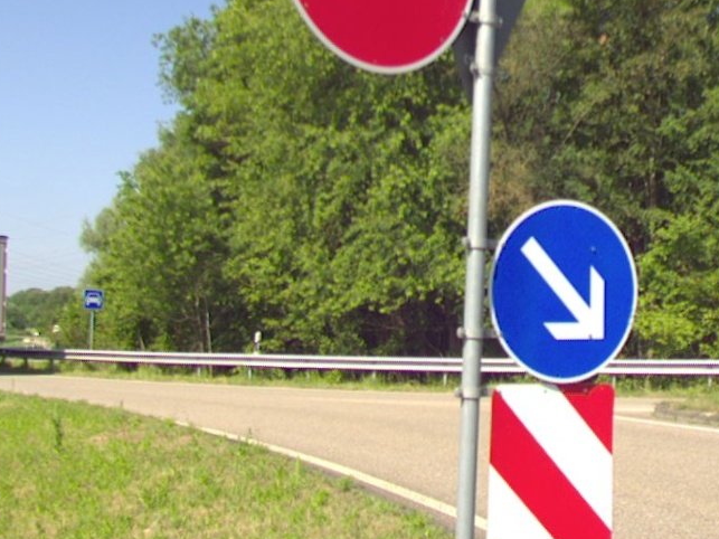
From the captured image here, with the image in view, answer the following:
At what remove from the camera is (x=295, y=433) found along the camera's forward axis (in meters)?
14.3

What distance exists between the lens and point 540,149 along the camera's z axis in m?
35.1

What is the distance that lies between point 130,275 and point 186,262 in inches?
125

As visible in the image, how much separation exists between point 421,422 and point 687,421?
3.72 meters

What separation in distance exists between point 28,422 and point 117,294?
32.1m

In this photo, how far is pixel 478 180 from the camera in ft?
105

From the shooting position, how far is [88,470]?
9.79m

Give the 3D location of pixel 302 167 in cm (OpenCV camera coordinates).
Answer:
(-171, -307, 3461)

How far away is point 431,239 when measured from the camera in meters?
32.1

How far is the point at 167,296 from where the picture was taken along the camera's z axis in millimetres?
40253

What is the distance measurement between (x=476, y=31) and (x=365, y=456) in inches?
327

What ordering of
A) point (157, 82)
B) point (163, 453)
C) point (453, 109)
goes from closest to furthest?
point (163, 453) → point (453, 109) → point (157, 82)

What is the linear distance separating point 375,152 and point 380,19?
93.9ft

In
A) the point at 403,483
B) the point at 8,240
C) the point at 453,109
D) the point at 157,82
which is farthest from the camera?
the point at 157,82

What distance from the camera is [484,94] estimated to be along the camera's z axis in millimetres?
34288

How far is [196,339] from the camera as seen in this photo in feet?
138

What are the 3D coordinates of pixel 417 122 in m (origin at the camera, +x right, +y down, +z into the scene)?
(1.87, -4.48, 35.05)

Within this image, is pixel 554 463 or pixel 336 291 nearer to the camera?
pixel 554 463

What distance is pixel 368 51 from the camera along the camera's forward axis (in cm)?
332

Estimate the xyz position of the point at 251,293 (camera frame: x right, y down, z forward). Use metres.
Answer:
(-3.85, 0.85, 40.47)

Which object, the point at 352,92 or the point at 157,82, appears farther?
the point at 157,82

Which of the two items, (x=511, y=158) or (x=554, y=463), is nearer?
(x=554, y=463)

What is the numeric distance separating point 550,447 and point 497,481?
302 cm
